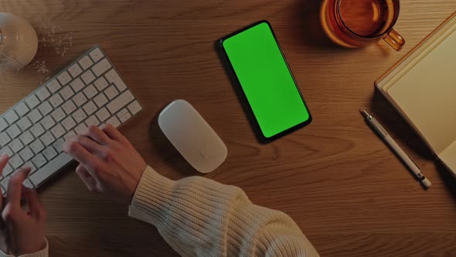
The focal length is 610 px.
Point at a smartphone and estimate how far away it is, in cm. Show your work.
Pixel: (266, 80)
Edge pixels: (243, 29), (289, 131)
Size in the image = sqrt((289 - 243)**2 + (131 - 29)**2) = 112 px
Actual size ~ 16.1 cm
Depth = focal length * actual size / size in the image = 610 * 16.1 / 112 = 87.7 cm
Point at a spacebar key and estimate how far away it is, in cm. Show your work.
Pixel: (49, 169)
Edge pixels: (32, 182), (69, 155)
Size in the image = sqrt((69 - 32)**2 + (182 - 155)**2) = 46 px
Actual size ~ 6.5 cm
Depth = focal length * actual size / size in the image = 610 * 6.5 / 46 = 86.2 cm
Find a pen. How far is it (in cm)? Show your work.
Pixel: (396, 148)
Edge pixels: (360, 108), (430, 186)
Size in the image = sqrt((430 - 360)**2 + (186 - 108)**2) = 105 px
Actual size ~ 15.0 cm
Depth = focal length * actual size / size in the image = 610 * 15.0 / 105 = 87.1 cm
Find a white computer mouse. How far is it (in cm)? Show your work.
Pixel: (192, 136)
Edge pixels: (166, 106), (218, 166)
Size in the image = sqrt((218 - 166)**2 + (166 - 106)**2) = 79 px
Actual size ~ 11.3 cm
Depth = focal length * actual size / size in the image = 610 * 11.3 / 79 = 87.3 cm
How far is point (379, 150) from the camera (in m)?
0.884
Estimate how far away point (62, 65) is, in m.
0.874
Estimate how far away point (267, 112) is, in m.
0.872
